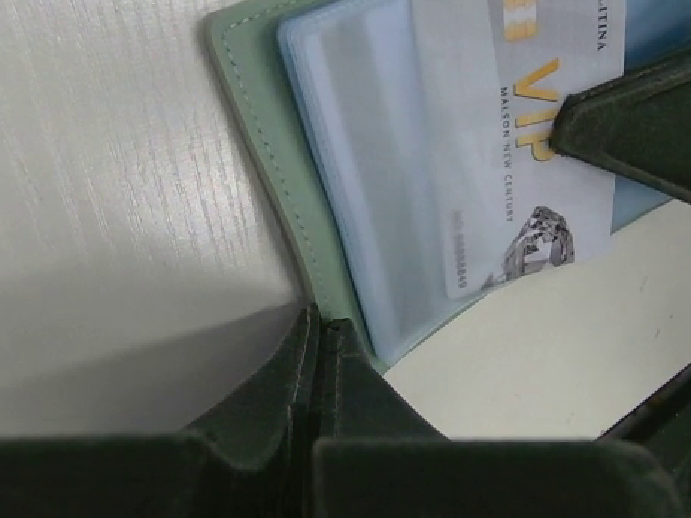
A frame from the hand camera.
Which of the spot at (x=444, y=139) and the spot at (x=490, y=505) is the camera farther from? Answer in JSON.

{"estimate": "spot at (x=444, y=139)"}

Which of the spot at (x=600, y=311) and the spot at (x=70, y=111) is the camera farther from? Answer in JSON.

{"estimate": "spot at (x=600, y=311)"}

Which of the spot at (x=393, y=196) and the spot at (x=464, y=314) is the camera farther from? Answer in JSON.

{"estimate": "spot at (x=464, y=314)"}

